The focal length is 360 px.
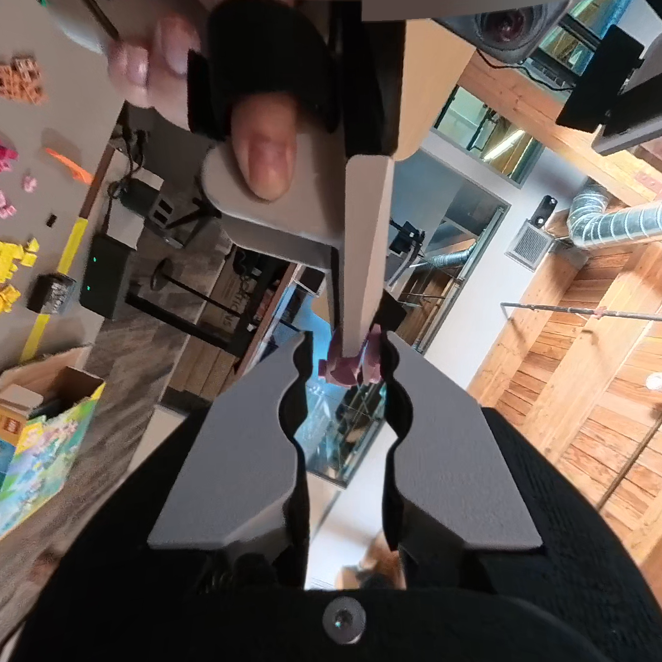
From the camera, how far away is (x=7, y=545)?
2.301 m

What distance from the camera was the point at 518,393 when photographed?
12.537 ft

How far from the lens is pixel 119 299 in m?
0.616

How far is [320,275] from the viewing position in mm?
2172

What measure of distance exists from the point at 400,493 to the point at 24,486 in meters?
0.753

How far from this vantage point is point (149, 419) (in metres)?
4.130

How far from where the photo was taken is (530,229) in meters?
3.913

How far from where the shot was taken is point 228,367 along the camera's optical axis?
415.4cm

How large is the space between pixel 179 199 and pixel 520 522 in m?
2.646

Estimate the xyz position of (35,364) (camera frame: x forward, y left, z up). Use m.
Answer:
(0.544, 0.422, -0.053)

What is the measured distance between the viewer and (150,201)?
1.986 feet

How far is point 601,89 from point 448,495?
872 millimetres

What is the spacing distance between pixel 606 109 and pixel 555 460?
9.770 feet

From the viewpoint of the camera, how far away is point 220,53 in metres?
0.118

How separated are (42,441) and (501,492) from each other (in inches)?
28.13

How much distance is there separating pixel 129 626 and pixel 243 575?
1.6 centimetres

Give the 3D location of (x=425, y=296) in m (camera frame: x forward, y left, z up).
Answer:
(4.460, -1.167, 0.390)

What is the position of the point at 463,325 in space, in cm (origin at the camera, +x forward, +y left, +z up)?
(405.5, -150.2, 4.2)
